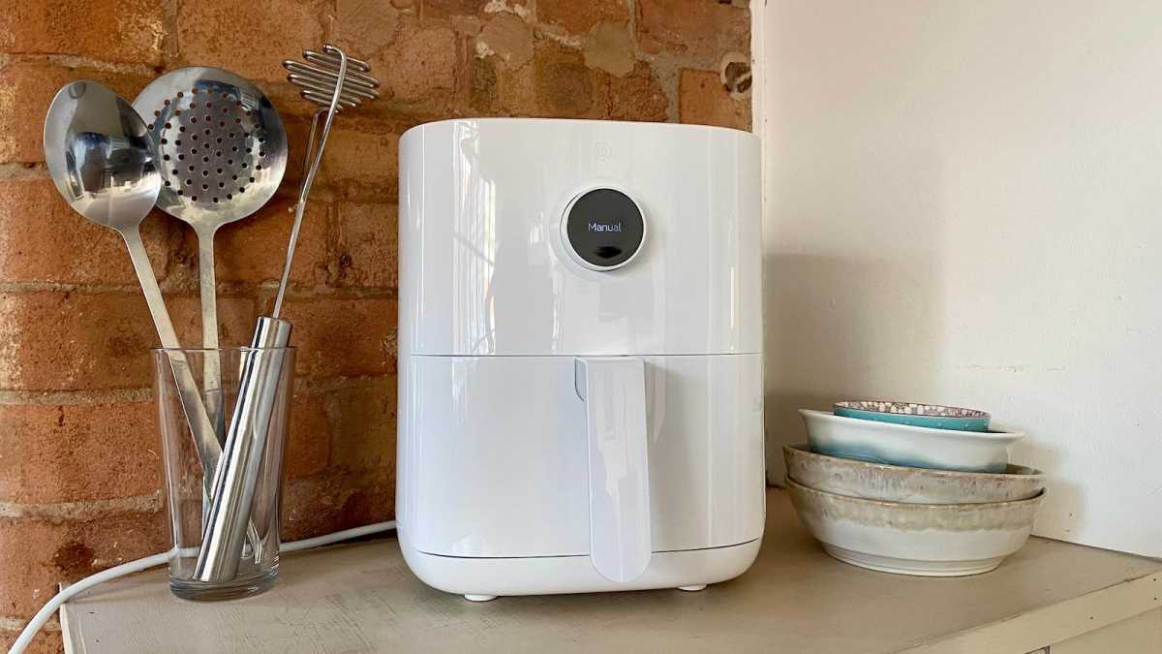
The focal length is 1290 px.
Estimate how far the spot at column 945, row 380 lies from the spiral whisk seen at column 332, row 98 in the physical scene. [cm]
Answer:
Approx. 52.2 cm
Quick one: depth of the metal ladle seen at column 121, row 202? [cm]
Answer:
Approx. 85.0 cm
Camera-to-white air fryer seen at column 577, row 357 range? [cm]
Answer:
Approx. 79.8 cm
